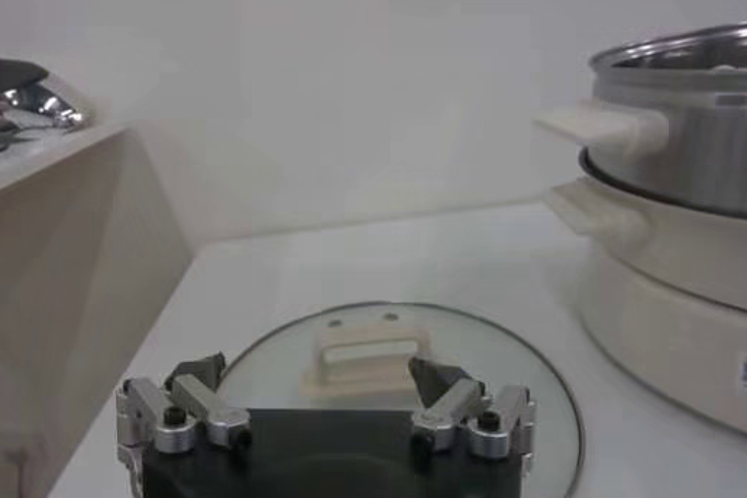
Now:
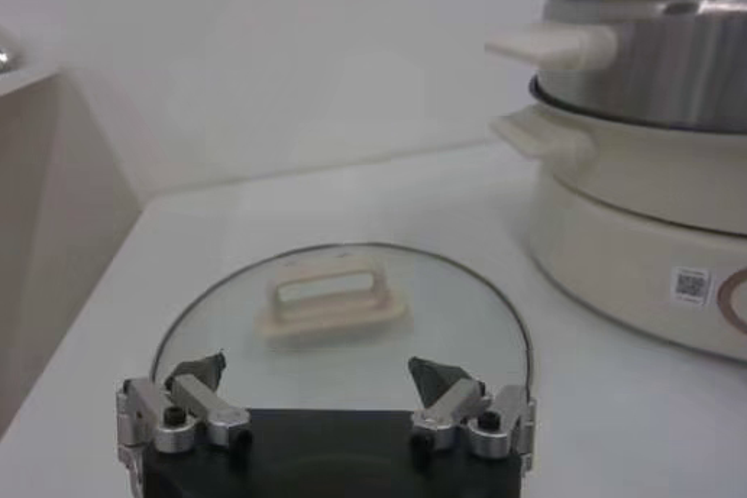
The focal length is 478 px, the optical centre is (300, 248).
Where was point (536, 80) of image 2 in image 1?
[586, 153]
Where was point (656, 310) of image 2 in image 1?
[721, 397]
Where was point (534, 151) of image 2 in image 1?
[584, 227]
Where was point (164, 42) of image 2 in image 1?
[222, 102]
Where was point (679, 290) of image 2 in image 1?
[746, 378]
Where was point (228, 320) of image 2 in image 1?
[273, 376]
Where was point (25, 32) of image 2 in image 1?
[98, 93]
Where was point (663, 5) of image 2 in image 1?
[716, 95]
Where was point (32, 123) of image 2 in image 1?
[99, 174]
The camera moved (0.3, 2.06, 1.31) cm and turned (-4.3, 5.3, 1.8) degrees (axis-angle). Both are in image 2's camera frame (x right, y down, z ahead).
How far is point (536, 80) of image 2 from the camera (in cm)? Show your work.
In image 1: (586, 153)
Lens distortion: small
Without the rotation = (586, 153) rotated by (4.3, -5.3, -1.8) degrees = (530, 113)
Shift in y = 113 - 80 = 33 px
Pixels from centre = 113 - 248 = -135 px
Depth = (focal length × move down - pixels from centre × move ahead) / shift = (478 × 2.06 - (-135) × 1.31) / 33 = (984.68 - (-176.85)) / 33 = 1161.53 / 33 = 35.2 cm
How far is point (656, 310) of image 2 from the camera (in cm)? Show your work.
In image 1: (721, 397)
Lens distortion: small
Without the rotation = (721, 397) rotated by (4.3, -5.3, -1.8) degrees = (645, 338)
Shift in y = 338 - 310 = 28 px
Pixels from centre = 338 - 248 = 90 px
Depth = (focal length × move down - pixels from centre × move ahead) / shift = (478 × 2.06 - 90 × 1.31) / 28 = (984.68 - 117.9) / 28 = 866.78 / 28 = 31.0 cm
